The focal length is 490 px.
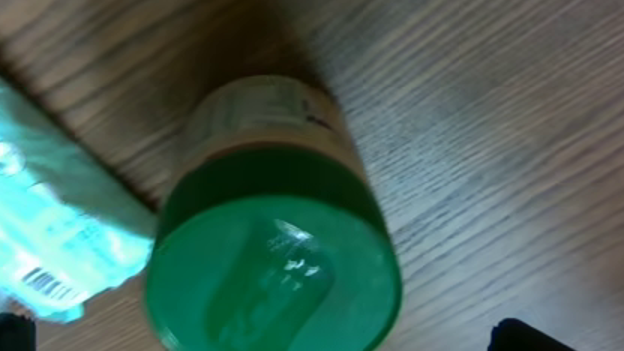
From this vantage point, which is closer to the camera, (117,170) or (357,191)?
(357,191)

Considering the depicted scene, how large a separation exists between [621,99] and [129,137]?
192 millimetres

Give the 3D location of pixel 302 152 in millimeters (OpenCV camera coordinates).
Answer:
(-3, -6, 123)

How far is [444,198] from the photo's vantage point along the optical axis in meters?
0.215

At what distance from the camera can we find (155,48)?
16.9 centimetres

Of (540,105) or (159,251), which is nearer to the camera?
(159,251)

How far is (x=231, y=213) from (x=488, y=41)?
124 mm

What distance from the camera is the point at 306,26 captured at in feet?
0.563

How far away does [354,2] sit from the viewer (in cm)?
16.9

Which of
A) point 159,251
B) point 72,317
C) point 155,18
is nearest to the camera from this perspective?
point 159,251

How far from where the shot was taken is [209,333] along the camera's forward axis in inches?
4.95

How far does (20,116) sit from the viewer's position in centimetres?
15.7

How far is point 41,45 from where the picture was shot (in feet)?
0.537

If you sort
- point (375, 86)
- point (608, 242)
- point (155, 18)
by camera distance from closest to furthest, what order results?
point (155, 18) → point (375, 86) → point (608, 242)

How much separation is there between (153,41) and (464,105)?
12.0cm

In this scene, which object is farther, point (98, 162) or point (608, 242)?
point (608, 242)

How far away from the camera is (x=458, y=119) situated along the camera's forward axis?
0.196 meters

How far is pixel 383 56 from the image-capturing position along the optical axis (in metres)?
0.180

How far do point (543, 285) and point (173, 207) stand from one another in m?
0.200

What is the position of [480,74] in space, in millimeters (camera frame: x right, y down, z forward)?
(63, -38, 188)

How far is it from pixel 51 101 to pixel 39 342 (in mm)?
134

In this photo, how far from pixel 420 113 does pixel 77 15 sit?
0.431 ft

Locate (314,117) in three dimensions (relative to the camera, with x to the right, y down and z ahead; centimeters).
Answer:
(0.0, -1.7, 14.5)
